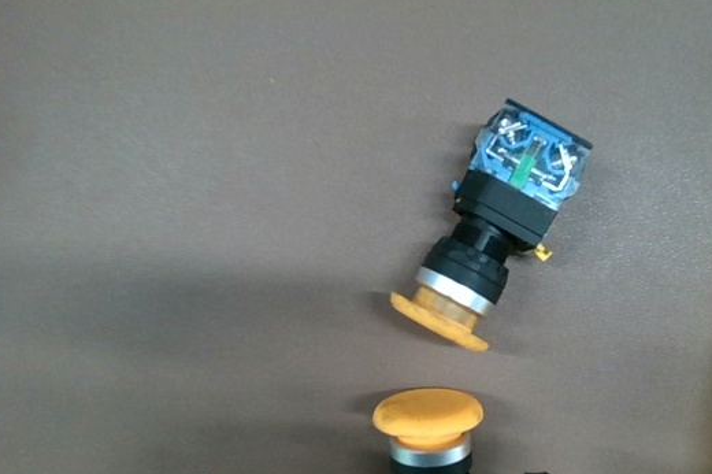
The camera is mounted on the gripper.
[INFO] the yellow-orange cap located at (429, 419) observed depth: 17.8 centimetres
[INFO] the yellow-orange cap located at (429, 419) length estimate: 3.7 centimetres
